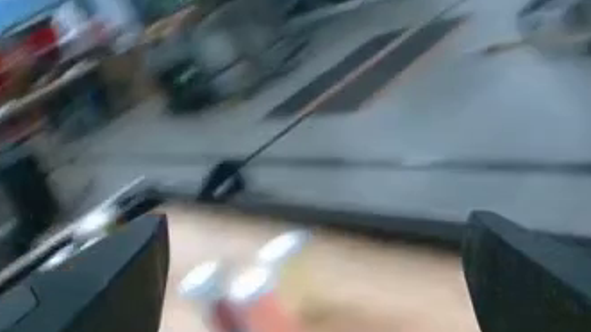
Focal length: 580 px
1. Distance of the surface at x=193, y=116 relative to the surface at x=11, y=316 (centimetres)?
It comes to 436 cm.
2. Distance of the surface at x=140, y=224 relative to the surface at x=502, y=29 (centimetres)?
It comes to 344 cm.
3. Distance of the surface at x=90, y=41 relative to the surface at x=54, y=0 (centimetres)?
It comes to 39 cm.
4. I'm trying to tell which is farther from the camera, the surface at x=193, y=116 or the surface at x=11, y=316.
The surface at x=193, y=116 is further away.
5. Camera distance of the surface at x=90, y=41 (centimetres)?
Close to 425 cm.
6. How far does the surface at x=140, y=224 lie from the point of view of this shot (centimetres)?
Around 10 cm.
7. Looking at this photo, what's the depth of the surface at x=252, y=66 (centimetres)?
Roughly 453 cm from the viewpoint.
